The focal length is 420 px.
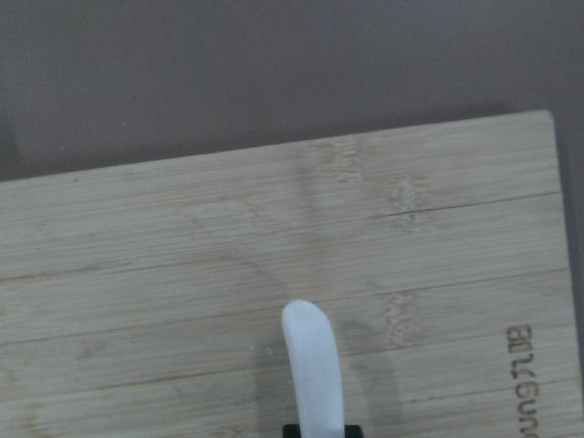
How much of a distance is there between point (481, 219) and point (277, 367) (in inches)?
3.90

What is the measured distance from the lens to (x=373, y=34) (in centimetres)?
17.9

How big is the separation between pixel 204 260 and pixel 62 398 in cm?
7.8

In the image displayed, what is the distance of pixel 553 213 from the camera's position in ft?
0.550

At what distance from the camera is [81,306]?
16.5cm

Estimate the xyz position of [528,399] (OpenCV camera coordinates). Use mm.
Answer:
(94, 71, 169)

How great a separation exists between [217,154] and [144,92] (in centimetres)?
4.5

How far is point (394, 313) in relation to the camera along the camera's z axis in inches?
6.59

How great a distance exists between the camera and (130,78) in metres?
0.179

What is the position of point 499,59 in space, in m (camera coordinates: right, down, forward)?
(0.088, -0.069, 0.180)

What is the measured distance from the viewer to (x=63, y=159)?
17.9 cm

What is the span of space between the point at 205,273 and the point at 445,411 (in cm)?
11.0

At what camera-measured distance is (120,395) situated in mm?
166

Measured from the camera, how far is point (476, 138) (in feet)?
0.547

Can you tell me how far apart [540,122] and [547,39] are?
4.2cm

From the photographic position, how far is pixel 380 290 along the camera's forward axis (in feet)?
0.548

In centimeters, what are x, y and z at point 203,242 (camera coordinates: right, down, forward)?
(-3.5, 0.8, 16.6)

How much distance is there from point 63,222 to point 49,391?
2.63 inches
